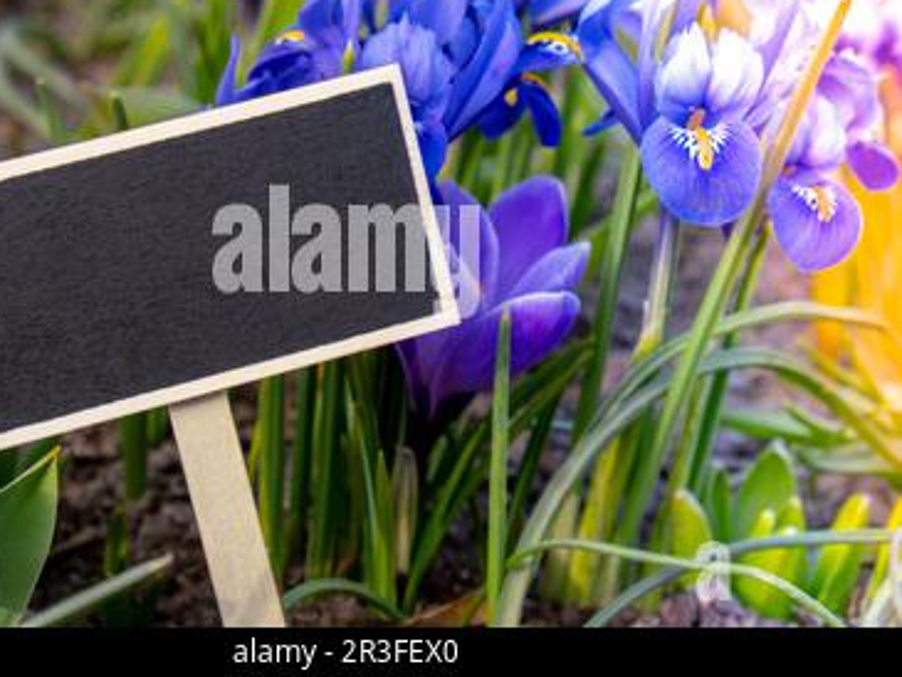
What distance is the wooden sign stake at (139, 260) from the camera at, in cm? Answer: 45.1 cm
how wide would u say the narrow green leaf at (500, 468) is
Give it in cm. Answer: 0.3 cm
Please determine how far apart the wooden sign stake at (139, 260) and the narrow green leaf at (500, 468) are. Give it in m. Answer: 0.079 m
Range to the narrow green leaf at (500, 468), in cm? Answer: 47.0 cm
